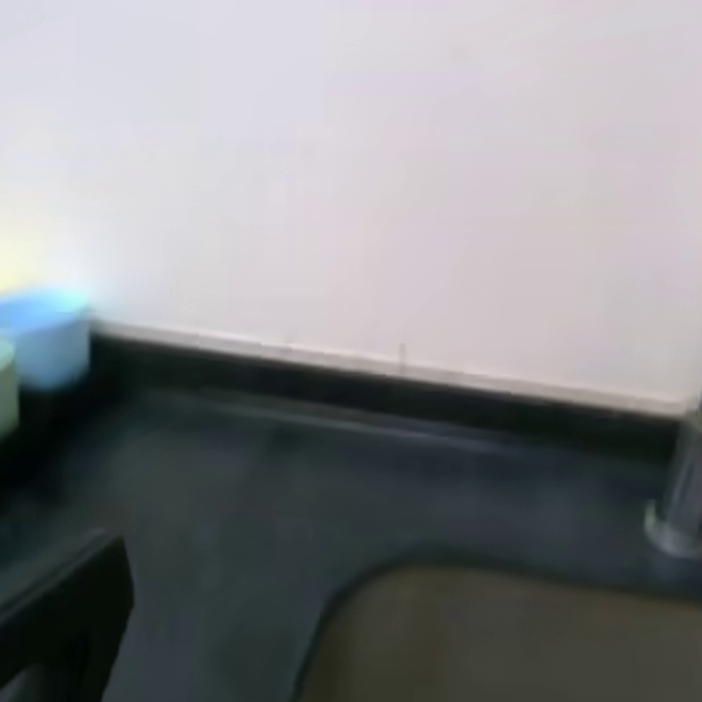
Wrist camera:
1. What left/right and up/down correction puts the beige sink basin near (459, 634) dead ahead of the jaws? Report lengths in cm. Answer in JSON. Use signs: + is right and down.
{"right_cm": 0, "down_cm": 24}
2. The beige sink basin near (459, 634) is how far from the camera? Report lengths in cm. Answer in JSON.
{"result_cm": 36}
